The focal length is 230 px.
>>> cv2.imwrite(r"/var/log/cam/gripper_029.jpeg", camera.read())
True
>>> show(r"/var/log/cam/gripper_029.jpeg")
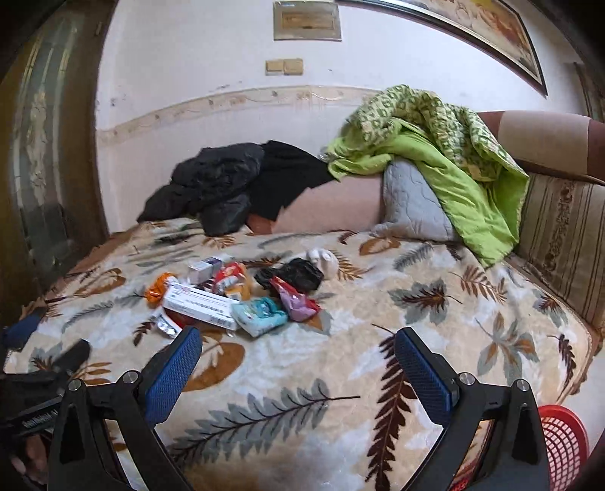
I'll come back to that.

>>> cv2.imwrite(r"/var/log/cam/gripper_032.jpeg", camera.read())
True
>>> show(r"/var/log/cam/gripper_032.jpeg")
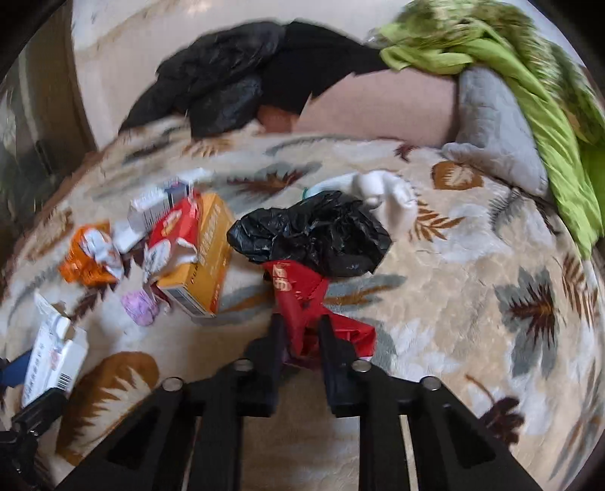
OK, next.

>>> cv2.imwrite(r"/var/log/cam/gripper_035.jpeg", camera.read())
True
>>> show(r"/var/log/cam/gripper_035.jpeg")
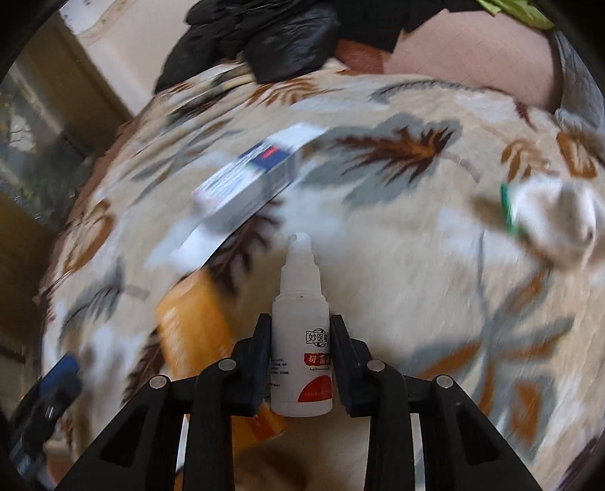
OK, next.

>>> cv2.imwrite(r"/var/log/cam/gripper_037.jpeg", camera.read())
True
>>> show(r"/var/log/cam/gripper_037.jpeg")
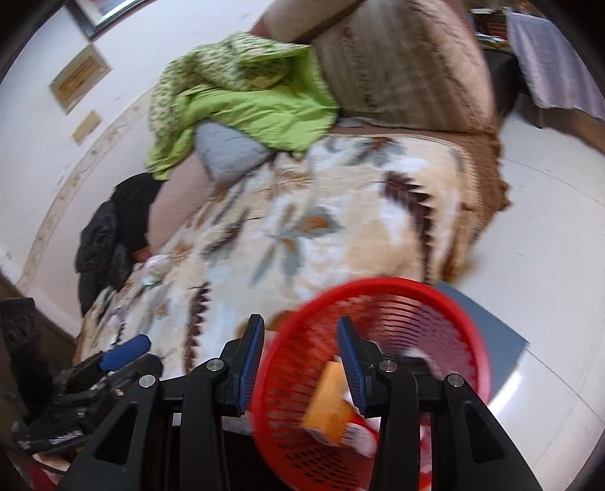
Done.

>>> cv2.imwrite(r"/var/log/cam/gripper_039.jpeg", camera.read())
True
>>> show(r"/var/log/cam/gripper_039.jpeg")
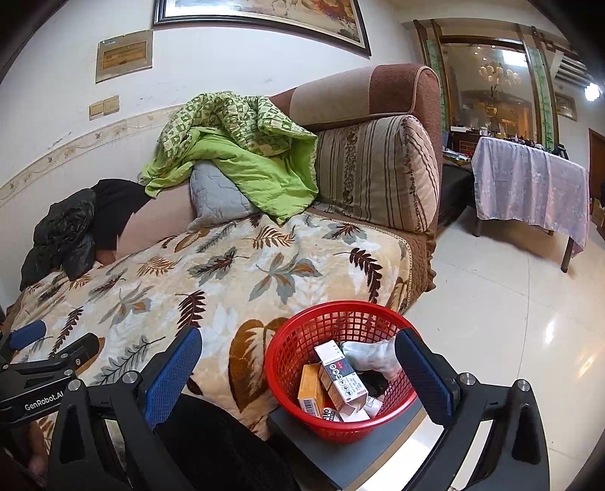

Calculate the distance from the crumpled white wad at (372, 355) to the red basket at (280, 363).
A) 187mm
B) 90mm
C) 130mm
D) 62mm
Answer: C) 130mm
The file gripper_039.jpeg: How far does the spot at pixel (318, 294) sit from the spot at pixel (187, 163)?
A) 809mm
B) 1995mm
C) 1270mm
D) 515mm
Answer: A) 809mm
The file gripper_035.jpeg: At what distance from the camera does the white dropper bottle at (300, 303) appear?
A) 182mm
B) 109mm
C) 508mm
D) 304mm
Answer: B) 109mm
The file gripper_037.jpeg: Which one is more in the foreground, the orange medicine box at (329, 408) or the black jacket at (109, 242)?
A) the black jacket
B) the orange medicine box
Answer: B) the orange medicine box
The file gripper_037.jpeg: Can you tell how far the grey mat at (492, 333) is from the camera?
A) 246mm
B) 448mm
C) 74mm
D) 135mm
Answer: A) 246mm
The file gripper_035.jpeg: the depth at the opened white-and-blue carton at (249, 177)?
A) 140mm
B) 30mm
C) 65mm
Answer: A) 140mm
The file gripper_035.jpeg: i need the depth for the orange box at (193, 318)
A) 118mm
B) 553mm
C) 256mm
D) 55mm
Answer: A) 118mm
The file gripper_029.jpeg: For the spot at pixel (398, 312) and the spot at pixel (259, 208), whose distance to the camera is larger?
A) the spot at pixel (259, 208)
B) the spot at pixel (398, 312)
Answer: A) the spot at pixel (259, 208)
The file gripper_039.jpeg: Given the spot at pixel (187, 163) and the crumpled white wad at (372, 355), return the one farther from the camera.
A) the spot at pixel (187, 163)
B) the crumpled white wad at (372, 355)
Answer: A) the spot at pixel (187, 163)
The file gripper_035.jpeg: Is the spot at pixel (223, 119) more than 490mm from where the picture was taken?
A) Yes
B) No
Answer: B) No
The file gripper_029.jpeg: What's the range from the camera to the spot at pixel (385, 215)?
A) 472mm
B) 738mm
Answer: B) 738mm
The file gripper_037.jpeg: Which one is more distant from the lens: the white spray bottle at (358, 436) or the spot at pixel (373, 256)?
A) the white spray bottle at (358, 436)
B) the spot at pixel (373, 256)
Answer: B) the spot at pixel (373, 256)
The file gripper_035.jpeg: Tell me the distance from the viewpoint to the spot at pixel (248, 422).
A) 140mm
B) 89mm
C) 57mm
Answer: B) 89mm
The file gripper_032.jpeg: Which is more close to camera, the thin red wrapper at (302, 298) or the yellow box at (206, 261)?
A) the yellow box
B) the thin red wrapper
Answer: B) the thin red wrapper
